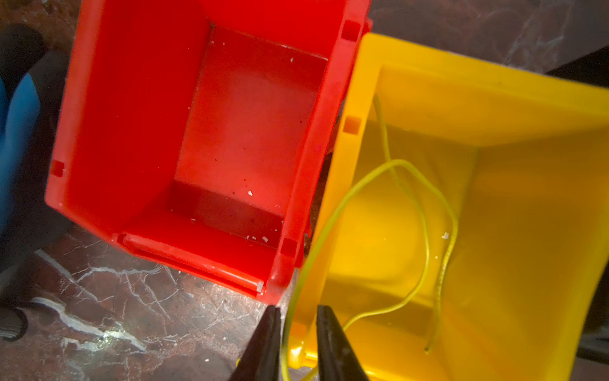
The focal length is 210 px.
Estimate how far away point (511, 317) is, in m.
0.107
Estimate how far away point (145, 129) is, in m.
0.135
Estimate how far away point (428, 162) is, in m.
0.161
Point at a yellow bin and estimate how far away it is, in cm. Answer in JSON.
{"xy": [502, 132], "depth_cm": 12.1}
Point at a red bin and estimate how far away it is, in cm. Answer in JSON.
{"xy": [206, 86], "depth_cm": 16.8}
